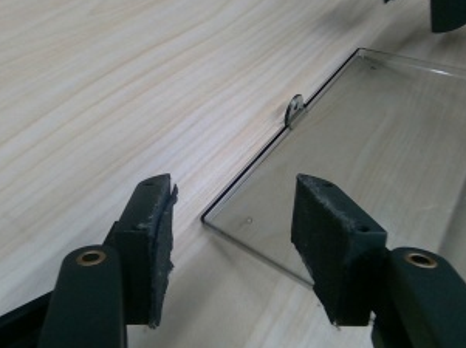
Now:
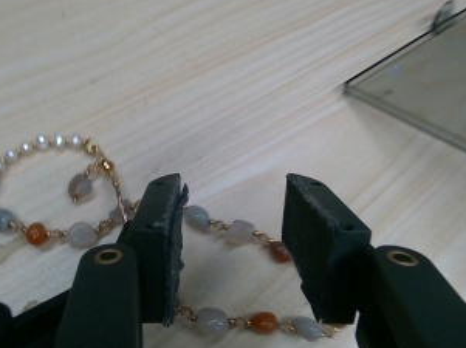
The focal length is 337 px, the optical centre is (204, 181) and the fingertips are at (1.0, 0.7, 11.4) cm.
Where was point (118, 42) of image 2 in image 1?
out of view
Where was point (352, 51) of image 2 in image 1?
[210, 165]
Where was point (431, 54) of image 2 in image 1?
[289, 155]
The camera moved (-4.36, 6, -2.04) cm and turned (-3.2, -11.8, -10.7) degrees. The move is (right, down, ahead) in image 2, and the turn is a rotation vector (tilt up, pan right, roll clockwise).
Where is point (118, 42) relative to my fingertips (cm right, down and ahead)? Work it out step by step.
Match in image 1: out of view, so can't triangulate
Depth by eye ~ 17.9 cm
Right of the camera = (x - centre x) * depth / focal length = (118 - 204) * 17.9 / 337 = -4.6 cm
Down from the camera = (y - centre y) * depth / focal length = (42 - 181) * 17.9 / 337 = -7.4 cm
From the fingertips = (right, down, depth) - fingertips = (-4.6, -7.4, 17.9) - (1.0, 0.7, 11.4) = (-5.6, -8.1, 6.5) cm
Between the fingers? no
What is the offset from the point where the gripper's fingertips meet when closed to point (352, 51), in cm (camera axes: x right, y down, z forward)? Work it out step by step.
Match in image 1: (210, 165)
Lens distortion: small
Without the rotation = (210, 165) rotated by (3.2, 11.8, 10.7) degrees = (285, 153)
Disparity in y = 153 - 51 = 102 px
Pixels from centre = 153 - 181 = -28 px
Depth = (focal length * move down - pixels from centre * move ahead) / disparity = (337 * 6 - (-28) * (-2.04)) / 102 = (2022 - 57.12) / 102 = 1964.88 / 102 = 19.3 cm
Right of the camera = (x - centre x) * depth / focal length = (352 - 204) * 19.3 / 337 = 8.5 cm
Down from the camera = (y - centre y) * depth / focal length = (51 - 181) * 19.3 / 337 = -7.4 cm
From the fingertips = (right, down, depth) - fingertips = (8.5, -7.4, 19.3) - (1.0, 0.7, 11.4) = (7.5, -8.1, 7.9) cm
Between the fingers? no
